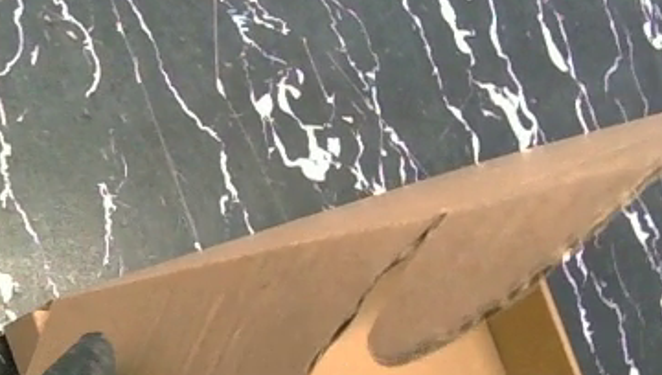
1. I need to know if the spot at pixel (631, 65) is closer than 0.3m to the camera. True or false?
false
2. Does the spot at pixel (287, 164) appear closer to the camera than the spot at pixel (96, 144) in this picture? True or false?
false
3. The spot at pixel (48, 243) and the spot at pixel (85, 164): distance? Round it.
0.03m
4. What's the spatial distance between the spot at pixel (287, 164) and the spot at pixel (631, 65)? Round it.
0.26m
